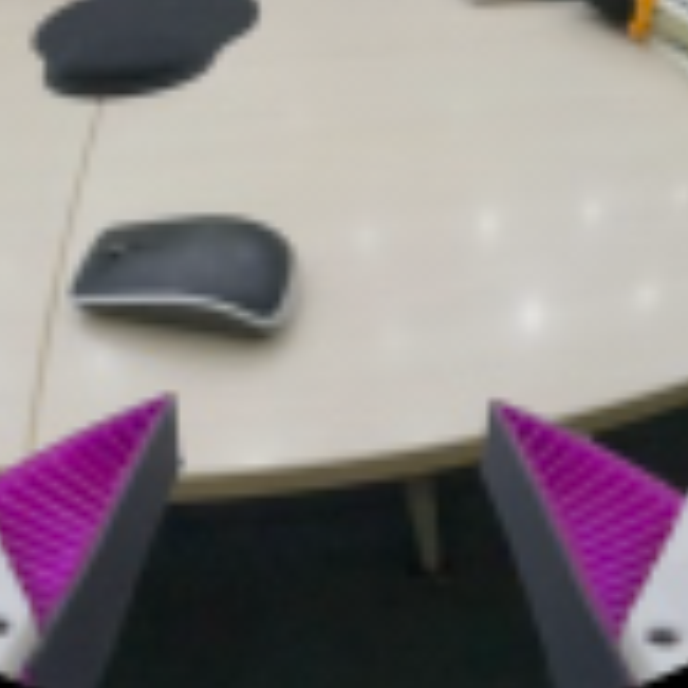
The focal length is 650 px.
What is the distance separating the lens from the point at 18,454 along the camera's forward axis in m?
0.250

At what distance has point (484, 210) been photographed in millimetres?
355

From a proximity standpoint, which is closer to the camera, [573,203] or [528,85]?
[573,203]

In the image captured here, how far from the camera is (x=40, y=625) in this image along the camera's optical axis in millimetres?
80

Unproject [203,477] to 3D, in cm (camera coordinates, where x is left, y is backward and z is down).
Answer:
(5.5, -25.6, 5.6)

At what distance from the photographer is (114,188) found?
363 mm

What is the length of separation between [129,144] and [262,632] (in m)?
0.812

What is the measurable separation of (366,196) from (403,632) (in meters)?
0.808

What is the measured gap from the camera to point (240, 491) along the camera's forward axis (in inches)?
10.53

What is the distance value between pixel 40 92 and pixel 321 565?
0.833 meters

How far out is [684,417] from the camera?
3.773 feet

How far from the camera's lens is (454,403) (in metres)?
0.277

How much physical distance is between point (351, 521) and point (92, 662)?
1008 millimetres

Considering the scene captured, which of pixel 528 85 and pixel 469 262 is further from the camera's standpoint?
pixel 528 85

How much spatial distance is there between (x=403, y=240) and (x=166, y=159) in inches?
6.30

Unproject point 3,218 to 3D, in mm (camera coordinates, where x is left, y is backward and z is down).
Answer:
(201, -341, -64)

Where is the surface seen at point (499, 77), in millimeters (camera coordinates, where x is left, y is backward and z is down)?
(-120, -451, -197)

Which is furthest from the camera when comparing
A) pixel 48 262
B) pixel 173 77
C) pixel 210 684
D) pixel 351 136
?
pixel 210 684

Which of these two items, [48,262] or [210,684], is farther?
[210,684]

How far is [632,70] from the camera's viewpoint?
0.467m

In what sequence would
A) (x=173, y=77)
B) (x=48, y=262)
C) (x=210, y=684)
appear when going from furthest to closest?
(x=210, y=684), (x=173, y=77), (x=48, y=262)

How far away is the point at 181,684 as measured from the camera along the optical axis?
88.4cm

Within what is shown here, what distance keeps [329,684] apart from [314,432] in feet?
2.623
